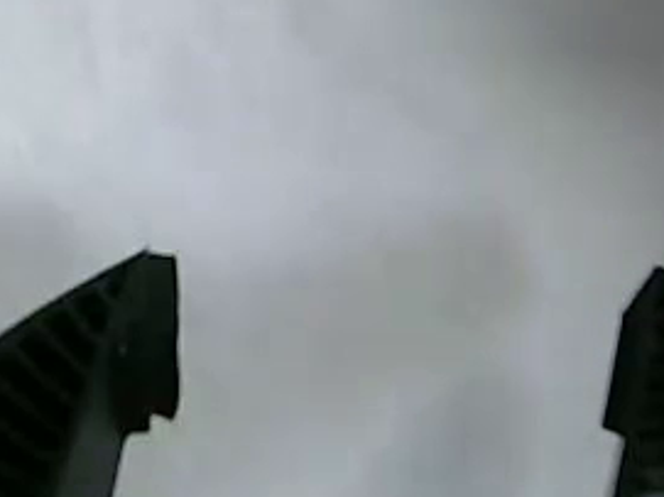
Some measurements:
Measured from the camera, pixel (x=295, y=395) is 13.7cm away.
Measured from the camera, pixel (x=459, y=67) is 14.2cm away.
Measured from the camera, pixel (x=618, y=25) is 14.2cm away.
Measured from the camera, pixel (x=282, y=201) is 14.1cm away.
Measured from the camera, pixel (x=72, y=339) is 11.5cm away.
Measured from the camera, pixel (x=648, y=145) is 14.1cm away.
